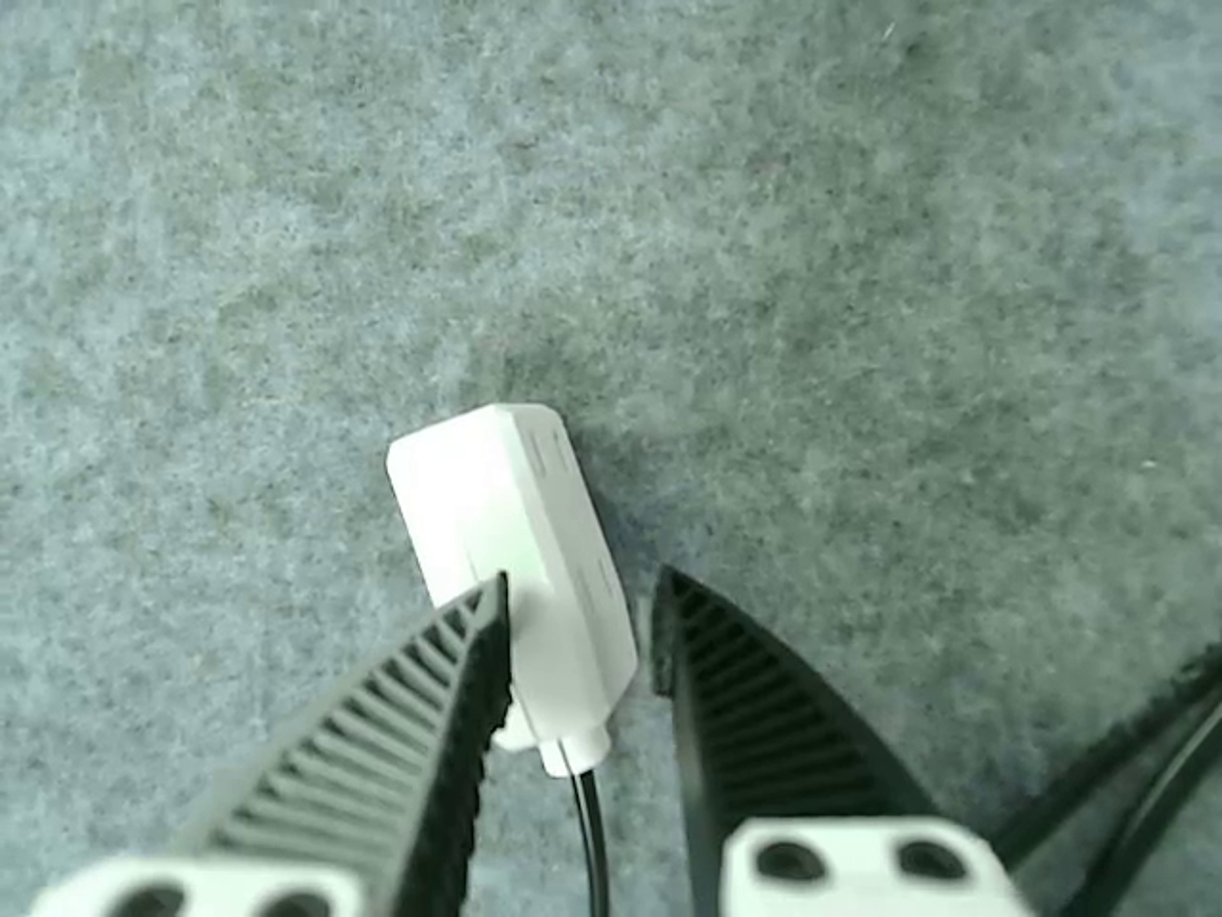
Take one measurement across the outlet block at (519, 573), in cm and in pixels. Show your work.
Physical span ≈ 5.7 cm
Opposite edges: (463, 415), (589, 768)
Span in the image = √((589 − 463)² + (768 − 415)²) = 375 px
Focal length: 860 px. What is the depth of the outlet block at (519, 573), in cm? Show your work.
Depth = focal length × physical span ÷ span in the image = 860 × 5.7 ÷ 375 = 13.1 cm
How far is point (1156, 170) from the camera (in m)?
0.14
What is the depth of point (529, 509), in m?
0.13
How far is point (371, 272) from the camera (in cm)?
15.4
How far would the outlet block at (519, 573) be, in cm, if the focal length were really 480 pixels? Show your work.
Depth = focal length × physical span ÷ span in the image = 480 × 5.7 ÷ 375 = 7.3 cm
